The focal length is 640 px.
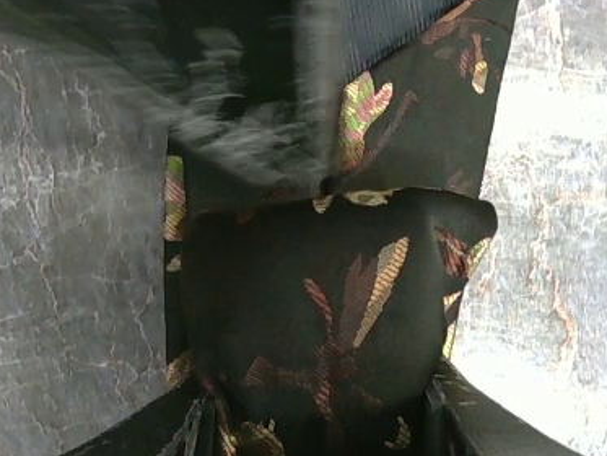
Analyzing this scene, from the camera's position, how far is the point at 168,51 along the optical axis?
87 millimetres

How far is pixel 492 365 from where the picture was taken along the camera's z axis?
0.539 ft

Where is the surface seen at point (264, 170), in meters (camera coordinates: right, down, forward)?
(-0.006, -0.009, 0.108)

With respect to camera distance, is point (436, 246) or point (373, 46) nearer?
point (436, 246)

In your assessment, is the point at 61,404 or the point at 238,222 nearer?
the point at 238,222

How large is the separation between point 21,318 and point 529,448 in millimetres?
129

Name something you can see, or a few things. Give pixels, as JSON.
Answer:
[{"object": "dark tie", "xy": [340, 313]}]

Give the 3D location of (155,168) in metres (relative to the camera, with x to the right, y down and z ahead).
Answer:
(-0.036, -0.014, 0.160)

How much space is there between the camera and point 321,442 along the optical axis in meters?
0.112

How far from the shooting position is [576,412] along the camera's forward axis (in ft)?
0.543

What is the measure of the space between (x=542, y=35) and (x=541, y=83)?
0.012 meters

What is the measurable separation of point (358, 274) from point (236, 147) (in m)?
0.030

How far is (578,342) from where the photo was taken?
165 millimetres

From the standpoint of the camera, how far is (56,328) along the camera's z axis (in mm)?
162

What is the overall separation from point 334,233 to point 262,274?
0.048ft

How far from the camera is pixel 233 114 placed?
3.81 inches

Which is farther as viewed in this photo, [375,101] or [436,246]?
[375,101]

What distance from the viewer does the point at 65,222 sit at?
160 millimetres
